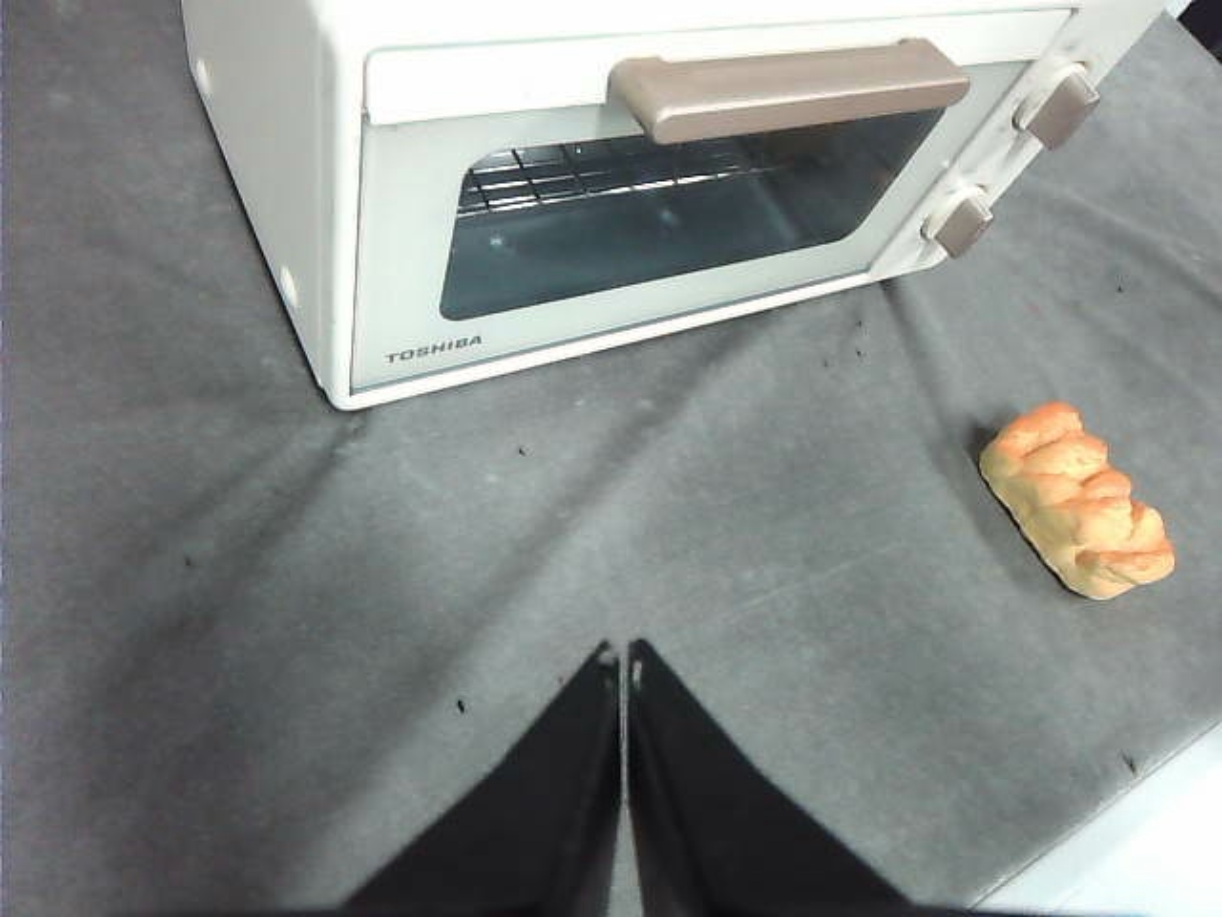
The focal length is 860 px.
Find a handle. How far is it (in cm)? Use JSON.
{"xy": [684, 100], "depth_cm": 25.6}
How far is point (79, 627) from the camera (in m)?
0.315
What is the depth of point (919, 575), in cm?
43.8
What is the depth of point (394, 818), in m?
0.313
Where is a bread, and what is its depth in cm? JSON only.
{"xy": [1100, 539], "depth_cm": 42.6}
